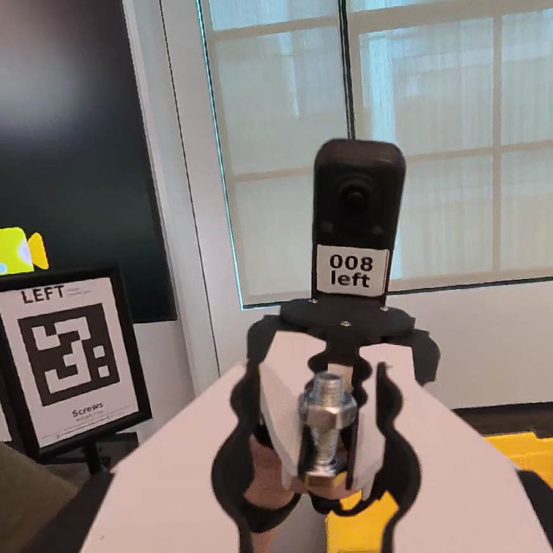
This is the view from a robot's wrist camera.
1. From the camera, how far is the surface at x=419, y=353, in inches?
~9.2 in.
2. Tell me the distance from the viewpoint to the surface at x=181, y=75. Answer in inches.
~119.3 in.
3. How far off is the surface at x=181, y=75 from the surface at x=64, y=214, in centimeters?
~167.0 cm.
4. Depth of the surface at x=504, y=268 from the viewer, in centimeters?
~288.2 cm.
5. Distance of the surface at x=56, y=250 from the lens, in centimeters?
~158.6 cm.
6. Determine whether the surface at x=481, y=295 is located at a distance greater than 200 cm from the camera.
Yes.
